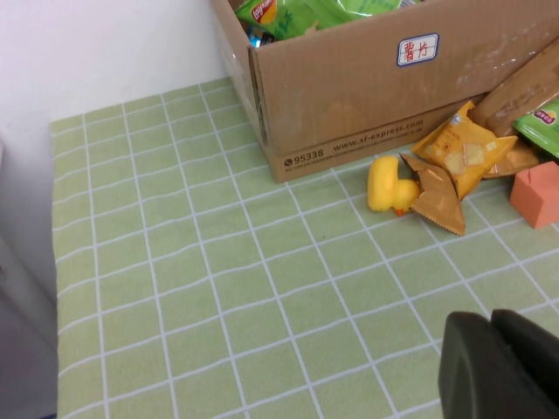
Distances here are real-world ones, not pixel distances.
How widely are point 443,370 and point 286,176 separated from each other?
0.417 metres

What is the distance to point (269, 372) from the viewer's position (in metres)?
0.391

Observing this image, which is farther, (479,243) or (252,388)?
(479,243)

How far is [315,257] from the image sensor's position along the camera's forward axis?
45.9 centimetres

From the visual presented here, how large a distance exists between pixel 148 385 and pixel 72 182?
268 millimetres

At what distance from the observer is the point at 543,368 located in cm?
8.8

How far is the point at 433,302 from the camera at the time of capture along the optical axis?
0.417 metres

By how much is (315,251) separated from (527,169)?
0.644 feet

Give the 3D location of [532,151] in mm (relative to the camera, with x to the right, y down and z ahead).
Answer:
(232, -59, 481)

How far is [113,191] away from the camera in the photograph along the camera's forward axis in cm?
55.1

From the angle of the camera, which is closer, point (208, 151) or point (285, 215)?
point (285, 215)

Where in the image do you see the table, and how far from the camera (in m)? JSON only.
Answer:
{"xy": [191, 288], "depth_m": 0.452}

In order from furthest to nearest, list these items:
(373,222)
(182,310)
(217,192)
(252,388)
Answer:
(217,192) → (373,222) → (182,310) → (252,388)

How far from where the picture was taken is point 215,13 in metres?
0.555

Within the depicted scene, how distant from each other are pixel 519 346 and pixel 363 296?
336 mm

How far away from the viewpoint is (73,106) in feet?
2.117

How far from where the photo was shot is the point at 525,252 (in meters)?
0.441

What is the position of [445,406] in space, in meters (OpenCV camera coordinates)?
(0.035, 0.040, 0.110)
